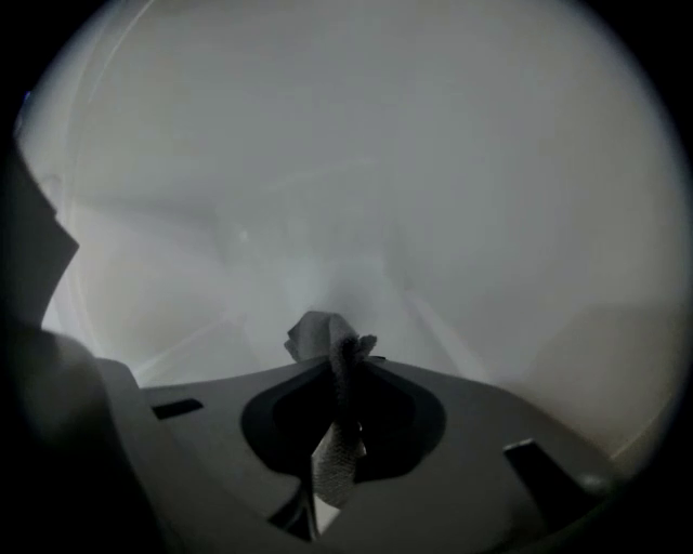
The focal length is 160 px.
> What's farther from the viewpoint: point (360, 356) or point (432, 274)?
point (432, 274)
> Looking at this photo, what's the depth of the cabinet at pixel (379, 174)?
about 5.4in
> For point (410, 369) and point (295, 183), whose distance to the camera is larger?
point (295, 183)
